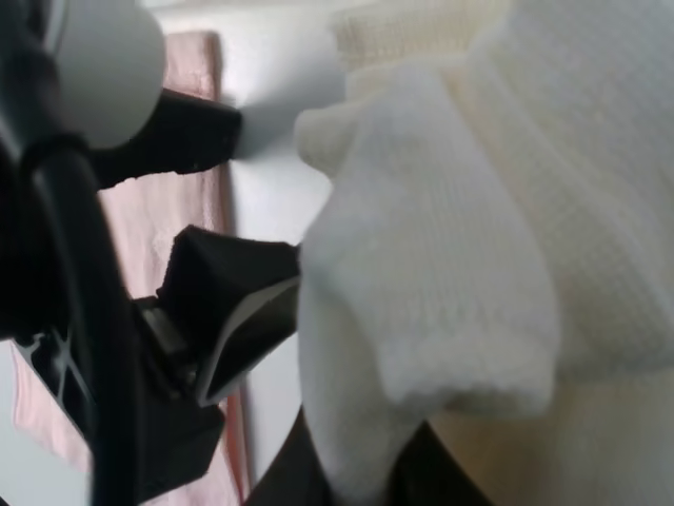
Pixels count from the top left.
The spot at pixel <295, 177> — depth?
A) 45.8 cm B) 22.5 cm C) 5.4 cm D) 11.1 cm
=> B
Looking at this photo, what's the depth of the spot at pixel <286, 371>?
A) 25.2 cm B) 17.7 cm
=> A
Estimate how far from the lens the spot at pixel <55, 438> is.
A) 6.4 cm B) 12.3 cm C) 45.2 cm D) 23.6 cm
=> C
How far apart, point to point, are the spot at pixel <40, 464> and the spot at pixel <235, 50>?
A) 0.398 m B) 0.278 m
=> A
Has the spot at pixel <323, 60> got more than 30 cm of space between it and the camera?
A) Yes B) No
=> B
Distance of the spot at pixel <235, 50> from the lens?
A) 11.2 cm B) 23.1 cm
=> B
